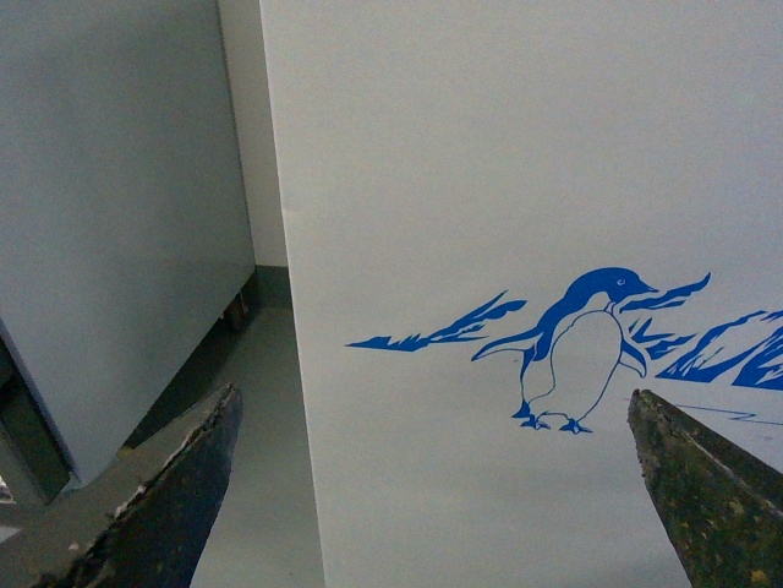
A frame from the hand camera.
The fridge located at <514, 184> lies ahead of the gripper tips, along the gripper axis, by 17.5cm.
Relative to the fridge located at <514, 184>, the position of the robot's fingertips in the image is lower.
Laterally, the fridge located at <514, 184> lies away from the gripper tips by 5.6cm to the right.
